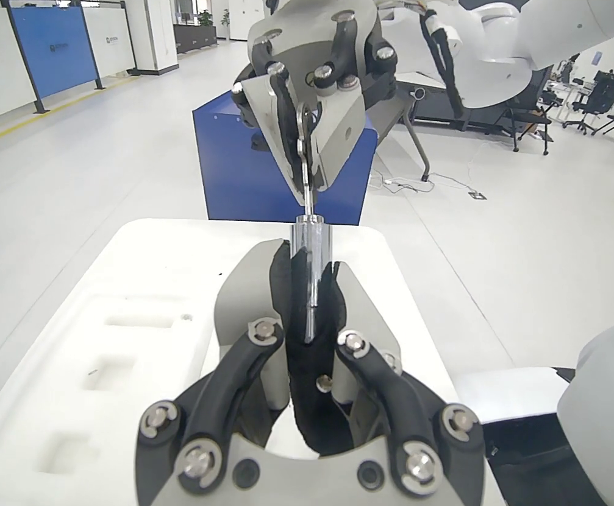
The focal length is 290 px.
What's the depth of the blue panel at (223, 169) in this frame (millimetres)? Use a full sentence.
The z-distance from the camera to the blue panel at (223, 169) is 702 mm.

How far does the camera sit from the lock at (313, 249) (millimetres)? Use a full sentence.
The lock at (313, 249) lies at roughly 126 mm from the camera.

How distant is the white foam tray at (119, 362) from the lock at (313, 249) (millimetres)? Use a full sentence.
Going straight from the lock at (313, 249) to the white foam tray at (119, 362) covers 360 mm.

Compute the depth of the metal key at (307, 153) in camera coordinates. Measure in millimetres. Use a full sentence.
The picture puts the metal key at (307, 153) at a depth of 125 mm.

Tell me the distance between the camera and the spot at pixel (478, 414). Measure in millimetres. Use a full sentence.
Measured from the camera, the spot at pixel (478, 414) is 588 mm away.

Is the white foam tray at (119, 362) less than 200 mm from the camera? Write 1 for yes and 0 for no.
0

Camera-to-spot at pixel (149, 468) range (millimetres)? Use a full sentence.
The range from the camera to the spot at pixel (149, 468) is 60 mm.

